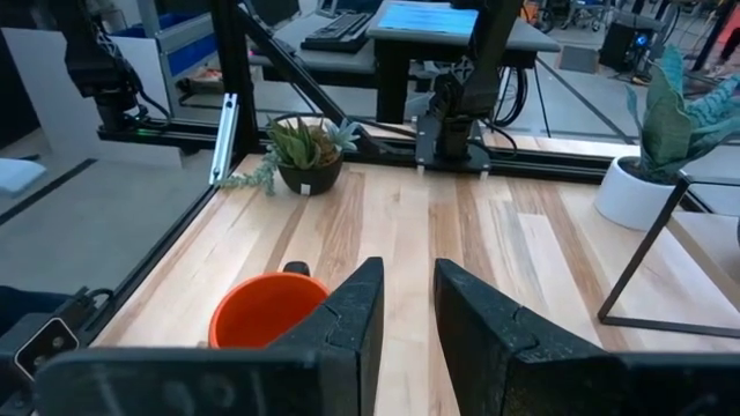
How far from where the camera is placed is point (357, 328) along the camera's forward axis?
66 millimetres

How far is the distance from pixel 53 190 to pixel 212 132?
6.967ft

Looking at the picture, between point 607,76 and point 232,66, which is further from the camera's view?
point 607,76

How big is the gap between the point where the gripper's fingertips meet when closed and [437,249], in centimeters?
38.3

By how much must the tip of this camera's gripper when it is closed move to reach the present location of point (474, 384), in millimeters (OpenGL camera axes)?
(11, -17, 32)

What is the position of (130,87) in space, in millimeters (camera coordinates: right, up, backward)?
(-431, 220, -657)

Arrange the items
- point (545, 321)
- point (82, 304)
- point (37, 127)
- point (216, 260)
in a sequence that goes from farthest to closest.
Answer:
point (37, 127), point (216, 260), point (82, 304), point (545, 321)

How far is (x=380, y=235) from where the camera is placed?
50.4cm

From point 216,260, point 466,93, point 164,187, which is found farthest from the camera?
point 164,187

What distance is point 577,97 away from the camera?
3.53 m

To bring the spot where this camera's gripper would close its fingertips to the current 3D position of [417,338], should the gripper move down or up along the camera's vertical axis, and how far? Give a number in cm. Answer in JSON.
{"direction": "down", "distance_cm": 10.8}

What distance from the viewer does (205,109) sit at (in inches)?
121.78

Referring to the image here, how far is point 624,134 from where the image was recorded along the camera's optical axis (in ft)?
9.54

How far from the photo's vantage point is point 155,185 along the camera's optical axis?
222.0 centimetres

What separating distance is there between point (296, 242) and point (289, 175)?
10.7 cm

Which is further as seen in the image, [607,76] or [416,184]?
[607,76]

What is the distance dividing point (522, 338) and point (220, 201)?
0.55m

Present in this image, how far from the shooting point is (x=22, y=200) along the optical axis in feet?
6.73

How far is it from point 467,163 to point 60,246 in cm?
202.2

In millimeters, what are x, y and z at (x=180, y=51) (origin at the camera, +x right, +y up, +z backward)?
(-1219, 1015, -2355)

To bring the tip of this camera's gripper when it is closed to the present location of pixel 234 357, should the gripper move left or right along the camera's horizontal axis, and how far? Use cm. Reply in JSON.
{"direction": "left", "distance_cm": 2.3}

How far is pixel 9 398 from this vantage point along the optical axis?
0.942ft

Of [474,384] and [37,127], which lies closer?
[474,384]

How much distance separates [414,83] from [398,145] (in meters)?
0.36

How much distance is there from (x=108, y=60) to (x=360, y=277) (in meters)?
0.72

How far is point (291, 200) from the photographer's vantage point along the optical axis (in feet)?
1.84

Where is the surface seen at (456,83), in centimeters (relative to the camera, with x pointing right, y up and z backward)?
(12.3, 19.0, -55.6)
